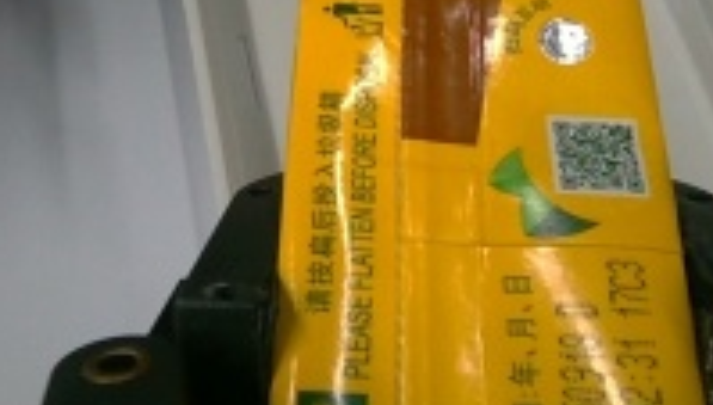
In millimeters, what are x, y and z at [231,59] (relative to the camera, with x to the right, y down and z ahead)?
(-49, -56, 305)

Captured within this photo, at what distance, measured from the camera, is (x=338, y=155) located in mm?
84

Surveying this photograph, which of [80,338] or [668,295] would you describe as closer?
[668,295]

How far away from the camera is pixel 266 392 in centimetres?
7.5

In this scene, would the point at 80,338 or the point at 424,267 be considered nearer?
the point at 424,267

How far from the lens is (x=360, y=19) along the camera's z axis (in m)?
0.090

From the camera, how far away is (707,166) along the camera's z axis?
28.3 centimetres

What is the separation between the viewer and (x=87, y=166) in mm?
303

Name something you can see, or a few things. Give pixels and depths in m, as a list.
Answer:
- carton (485, 263): 0.078 m

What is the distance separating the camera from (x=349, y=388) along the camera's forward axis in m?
0.075

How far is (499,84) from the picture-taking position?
0.086 metres

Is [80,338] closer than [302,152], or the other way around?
[302,152]

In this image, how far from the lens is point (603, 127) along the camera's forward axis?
8.4 centimetres

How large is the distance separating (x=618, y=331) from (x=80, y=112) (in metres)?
0.276

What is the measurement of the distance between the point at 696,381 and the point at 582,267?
1.5 centimetres

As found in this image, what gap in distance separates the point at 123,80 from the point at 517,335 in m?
0.271

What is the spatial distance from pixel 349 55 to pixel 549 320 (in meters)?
0.037

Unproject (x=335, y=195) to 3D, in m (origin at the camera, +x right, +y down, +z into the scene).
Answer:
(-0.002, -0.001, 0.082)
